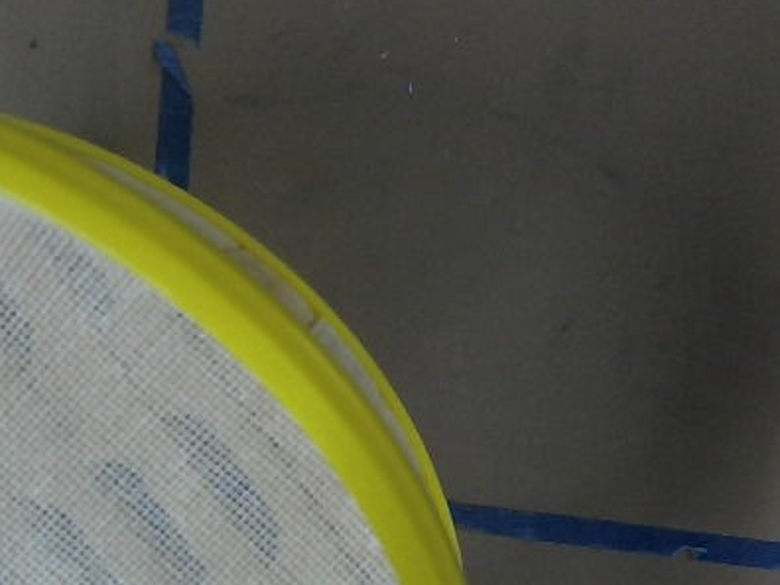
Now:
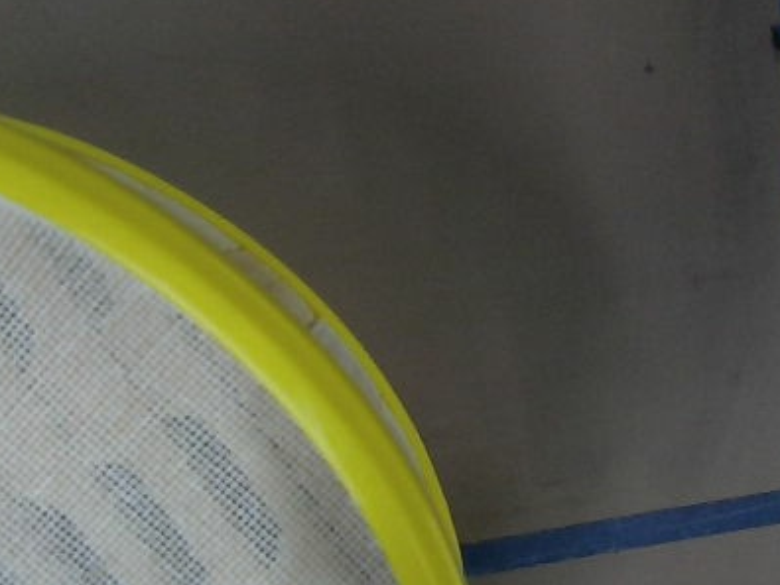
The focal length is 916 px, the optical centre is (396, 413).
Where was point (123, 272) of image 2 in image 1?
moved
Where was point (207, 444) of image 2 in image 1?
moved
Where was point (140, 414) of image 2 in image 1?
moved
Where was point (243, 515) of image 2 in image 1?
moved
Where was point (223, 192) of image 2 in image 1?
out of view
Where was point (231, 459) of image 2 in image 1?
moved
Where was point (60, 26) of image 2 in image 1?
out of view
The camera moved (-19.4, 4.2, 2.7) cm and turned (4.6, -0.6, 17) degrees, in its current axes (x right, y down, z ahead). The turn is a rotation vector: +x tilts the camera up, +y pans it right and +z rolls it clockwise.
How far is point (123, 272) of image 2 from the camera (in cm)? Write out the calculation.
In image 1: it moved, so can't triangulate
Depth ≈ 13.6 cm
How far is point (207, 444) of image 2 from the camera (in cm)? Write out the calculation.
In image 1: it moved, so can't triangulate
Depth ≈ 14.8 cm
